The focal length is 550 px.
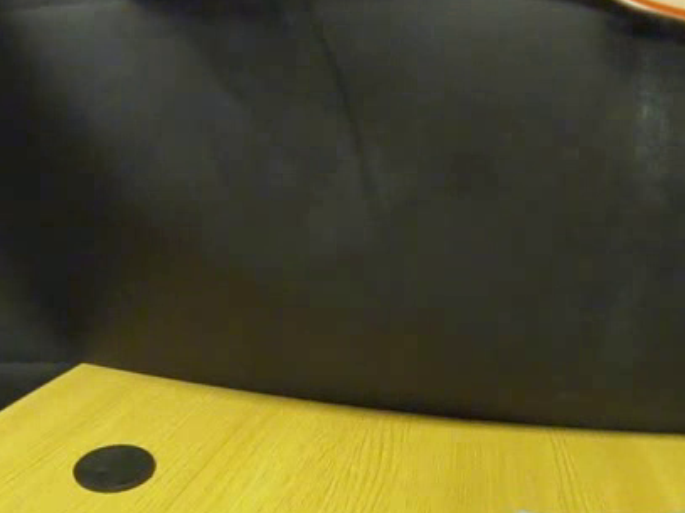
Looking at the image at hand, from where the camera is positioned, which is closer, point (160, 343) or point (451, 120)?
point (451, 120)

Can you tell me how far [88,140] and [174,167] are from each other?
0.077 m

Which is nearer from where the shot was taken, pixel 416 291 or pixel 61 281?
pixel 416 291

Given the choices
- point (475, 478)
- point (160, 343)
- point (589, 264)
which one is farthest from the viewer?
point (160, 343)

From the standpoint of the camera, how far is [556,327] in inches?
11.88

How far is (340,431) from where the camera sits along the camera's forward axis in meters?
0.308

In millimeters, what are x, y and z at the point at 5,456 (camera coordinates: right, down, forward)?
(-216, 124, 264)

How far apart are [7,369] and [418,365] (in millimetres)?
346

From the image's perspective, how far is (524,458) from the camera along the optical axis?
0.276m

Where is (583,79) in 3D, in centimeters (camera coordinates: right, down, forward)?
(13.3, -12.3, 27.8)

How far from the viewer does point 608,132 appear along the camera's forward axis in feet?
0.917

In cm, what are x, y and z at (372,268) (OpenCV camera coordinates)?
(1.8, 0.8, 32.0)

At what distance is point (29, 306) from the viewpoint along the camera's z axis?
1.242 ft

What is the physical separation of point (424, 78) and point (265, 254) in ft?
0.503

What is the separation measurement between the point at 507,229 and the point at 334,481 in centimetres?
18.7

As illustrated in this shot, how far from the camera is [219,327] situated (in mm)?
350

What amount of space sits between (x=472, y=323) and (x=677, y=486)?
16.7 cm

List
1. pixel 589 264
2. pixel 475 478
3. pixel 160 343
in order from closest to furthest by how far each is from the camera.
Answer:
pixel 475 478, pixel 589 264, pixel 160 343

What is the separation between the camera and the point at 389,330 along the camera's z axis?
12.79 inches

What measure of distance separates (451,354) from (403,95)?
180mm

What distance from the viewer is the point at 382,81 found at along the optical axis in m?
0.303

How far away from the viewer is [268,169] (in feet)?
1.064
